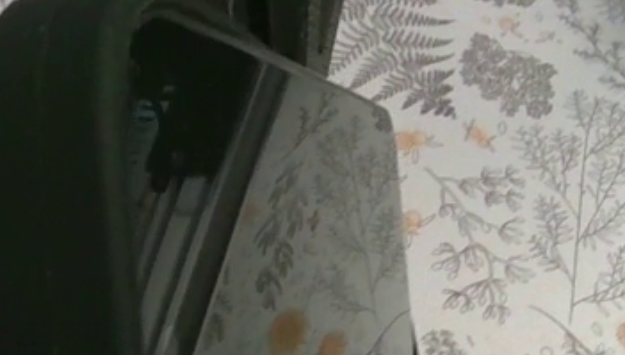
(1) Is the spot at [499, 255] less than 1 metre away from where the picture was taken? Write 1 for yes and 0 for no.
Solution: 1
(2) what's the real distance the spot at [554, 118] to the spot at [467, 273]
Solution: About 0.123 metres
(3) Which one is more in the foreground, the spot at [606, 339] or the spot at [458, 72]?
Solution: The spot at [606, 339]
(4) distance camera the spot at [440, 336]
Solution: About 0.415 metres
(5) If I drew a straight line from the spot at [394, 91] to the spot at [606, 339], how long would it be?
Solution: About 0.190 metres
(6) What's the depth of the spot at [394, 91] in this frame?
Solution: About 0.500 metres
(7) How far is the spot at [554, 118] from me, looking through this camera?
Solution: About 0.489 metres
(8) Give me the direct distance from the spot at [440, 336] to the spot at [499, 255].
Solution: About 0.059 metres
